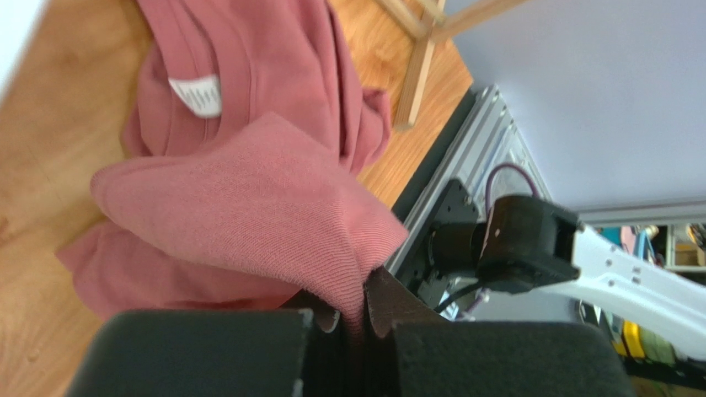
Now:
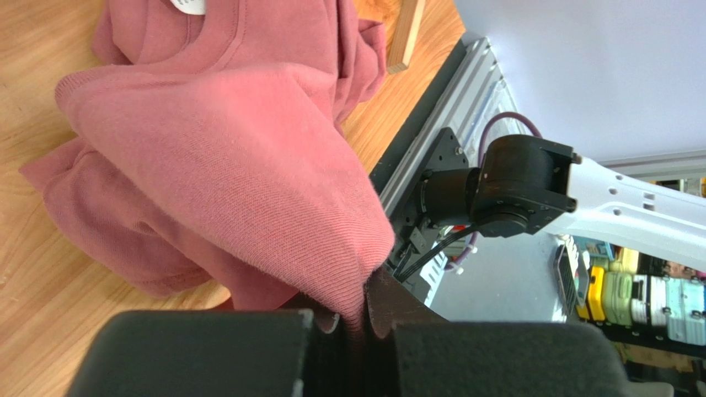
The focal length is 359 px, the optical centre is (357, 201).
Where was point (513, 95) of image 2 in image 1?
[524, 138]
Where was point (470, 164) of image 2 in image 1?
[479, 214]
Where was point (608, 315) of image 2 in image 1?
[648, 352]
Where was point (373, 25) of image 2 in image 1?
[378, 92]
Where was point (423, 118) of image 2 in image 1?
[432, 169]
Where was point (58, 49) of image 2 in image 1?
[93, 143]
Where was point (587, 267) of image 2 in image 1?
hidden
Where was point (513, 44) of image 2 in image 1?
[521, 91]
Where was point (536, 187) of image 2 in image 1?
[541, 252]
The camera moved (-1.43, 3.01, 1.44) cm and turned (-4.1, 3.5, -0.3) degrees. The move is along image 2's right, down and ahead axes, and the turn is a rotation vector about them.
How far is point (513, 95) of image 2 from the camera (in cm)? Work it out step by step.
Match in image 1: (524, 138)
Lens distortion: small
With the camera's turn undone = (524, 138) rotated by (4.1, -3.5, 0.3) degrees = (501, 114)
Shift in y = 114 - 95 = 19 px
Pixels from centre = 114 - 201 = -87 px
Depth = (focal length × move down - pixels from centre × move ahead) / shift = (359 × 3.01 - (-87) × 1.44) / 19 = (1080.59 - (-125.28)) / 19 = 1205.87 / 19 = 63.5 cm
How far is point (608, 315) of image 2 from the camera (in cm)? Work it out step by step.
Match in image 1: (648, 352)
Lens distortion: small
With the camera's turn undone = (648, 352) rotated by (4.1, -3.5, 0.3) degrees = (606, 318)
Shift in y = 318 - 315 = 3 px, too small to triangulate
Depth ≈ 341.0 cm
